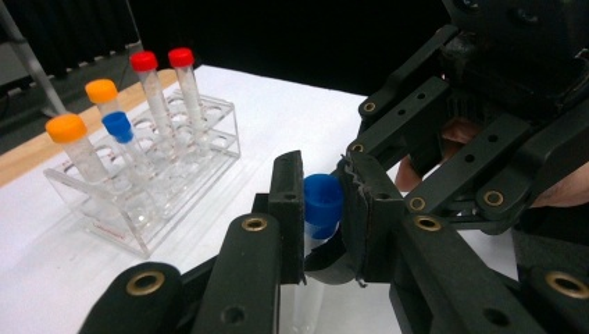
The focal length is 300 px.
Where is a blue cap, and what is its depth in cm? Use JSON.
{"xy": [324, 194], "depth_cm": 9.8}
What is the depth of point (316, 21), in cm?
88.1
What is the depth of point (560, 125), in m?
0.095
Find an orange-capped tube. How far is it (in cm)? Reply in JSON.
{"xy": [65, 128], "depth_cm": 19.8}
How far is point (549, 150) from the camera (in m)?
0.093
